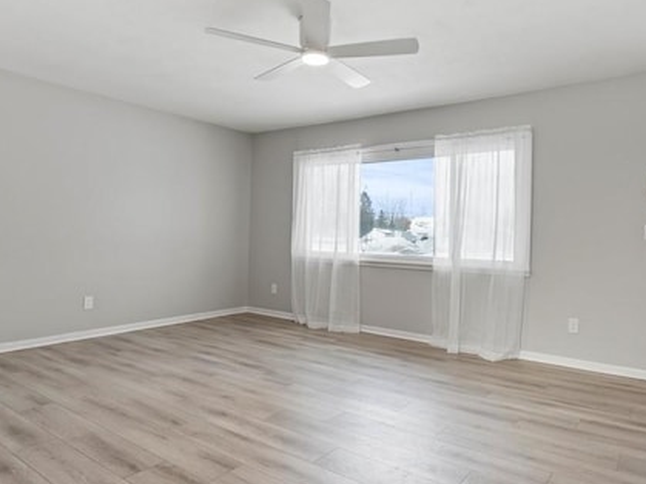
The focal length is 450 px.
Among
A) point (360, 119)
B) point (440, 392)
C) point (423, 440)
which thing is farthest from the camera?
point (360, 119)

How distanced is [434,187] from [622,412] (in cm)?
275

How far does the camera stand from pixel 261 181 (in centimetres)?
654

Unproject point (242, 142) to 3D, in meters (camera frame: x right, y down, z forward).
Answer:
(-1.08, -1.39, 6.54)

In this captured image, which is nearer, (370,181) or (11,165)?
(11,165)

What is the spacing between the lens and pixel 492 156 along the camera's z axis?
13.8 ft

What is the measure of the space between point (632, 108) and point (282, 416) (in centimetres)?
365

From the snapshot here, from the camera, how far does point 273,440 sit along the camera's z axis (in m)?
2.54

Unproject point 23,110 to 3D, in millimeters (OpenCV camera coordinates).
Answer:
(-2737, -1226, 4618)

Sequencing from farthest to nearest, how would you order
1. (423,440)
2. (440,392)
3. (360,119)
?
(360,119) → (440,392) → (423,440)

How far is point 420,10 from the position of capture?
108 inches

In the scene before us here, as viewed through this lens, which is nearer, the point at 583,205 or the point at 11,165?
the point at 583,205

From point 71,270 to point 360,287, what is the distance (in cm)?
300

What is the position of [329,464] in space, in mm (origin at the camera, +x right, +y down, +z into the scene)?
(41, 1106, 2244)

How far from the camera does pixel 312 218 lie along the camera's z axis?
570 centimetres

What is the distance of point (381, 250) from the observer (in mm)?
5276

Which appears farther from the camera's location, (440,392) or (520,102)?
(520,102)

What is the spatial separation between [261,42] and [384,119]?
281 cm

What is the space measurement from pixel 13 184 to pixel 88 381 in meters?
2.11

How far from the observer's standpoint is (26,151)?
4645 millimetres

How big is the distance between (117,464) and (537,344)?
3.40m

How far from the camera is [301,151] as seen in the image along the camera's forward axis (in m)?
5.89

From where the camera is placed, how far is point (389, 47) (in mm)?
2644
